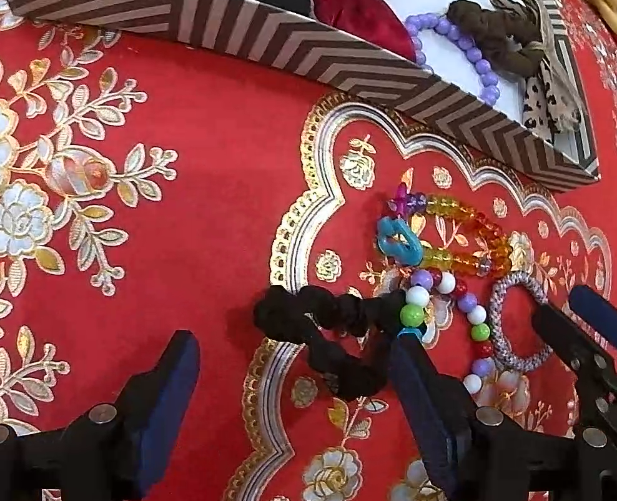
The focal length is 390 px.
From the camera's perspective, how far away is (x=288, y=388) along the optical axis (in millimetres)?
140

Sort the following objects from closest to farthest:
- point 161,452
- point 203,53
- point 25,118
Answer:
point 161,452 → point 25,118 → point 203,53

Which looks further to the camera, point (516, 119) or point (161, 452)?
point (516, 119)

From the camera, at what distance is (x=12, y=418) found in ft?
0.325

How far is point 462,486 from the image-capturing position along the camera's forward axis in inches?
2.50

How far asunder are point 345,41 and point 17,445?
0.523 ft

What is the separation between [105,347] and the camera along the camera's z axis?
4.62 inches

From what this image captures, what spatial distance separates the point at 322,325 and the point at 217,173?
0.069 metres

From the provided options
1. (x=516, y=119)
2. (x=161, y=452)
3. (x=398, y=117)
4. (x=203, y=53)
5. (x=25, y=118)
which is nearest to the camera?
(x=161, y=452)

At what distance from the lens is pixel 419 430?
0.089 metres

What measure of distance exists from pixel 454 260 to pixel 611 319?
0.367ft

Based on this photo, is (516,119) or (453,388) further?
(516,119)

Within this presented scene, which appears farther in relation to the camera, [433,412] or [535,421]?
[535,421]

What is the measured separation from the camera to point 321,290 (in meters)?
0.139

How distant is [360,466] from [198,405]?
7.6 cm

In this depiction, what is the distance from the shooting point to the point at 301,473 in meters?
0.138

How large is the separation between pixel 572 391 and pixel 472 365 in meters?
0.124

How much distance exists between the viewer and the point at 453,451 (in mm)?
71

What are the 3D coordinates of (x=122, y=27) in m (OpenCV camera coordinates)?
(-0.075, -0.091, 0.125)

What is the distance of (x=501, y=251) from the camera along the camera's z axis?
18.8cm

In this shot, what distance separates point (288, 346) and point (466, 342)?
93 mm

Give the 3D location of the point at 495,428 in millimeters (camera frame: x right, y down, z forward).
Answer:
(42, 39, 72)

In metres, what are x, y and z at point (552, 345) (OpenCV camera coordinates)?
(0.126, 0.049, 0.166)
